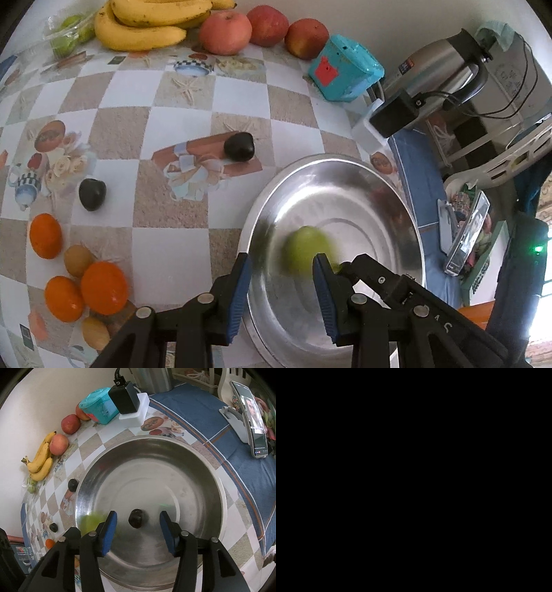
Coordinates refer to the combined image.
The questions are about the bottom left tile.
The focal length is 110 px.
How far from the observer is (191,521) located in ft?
0.433

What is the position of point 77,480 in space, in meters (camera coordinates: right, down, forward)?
(-0.135, -0.014, 0.211)

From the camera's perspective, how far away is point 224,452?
13.5cm

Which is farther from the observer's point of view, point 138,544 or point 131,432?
point 131,432

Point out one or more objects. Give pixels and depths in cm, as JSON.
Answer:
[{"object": "dark fruit", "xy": [136, 520], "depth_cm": 14.0}, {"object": "steel basin", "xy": [203, 475], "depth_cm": 12.1}]

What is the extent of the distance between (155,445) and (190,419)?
116 millimetres

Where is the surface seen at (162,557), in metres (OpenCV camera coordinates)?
(0.038, 0.107, 0.131)

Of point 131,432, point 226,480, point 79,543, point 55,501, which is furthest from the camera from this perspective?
point 55,501

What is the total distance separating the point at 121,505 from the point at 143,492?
0.042 m

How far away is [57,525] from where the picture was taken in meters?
0.215

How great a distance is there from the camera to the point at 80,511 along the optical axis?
167 mm

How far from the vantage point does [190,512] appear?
0.445 feet

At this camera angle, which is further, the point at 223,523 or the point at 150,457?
the point at 150,457

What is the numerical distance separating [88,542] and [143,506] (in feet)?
0.351

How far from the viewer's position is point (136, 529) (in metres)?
0.155

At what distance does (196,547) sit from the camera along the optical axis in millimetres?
55

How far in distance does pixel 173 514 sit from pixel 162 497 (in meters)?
0.030

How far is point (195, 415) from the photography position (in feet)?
0.551
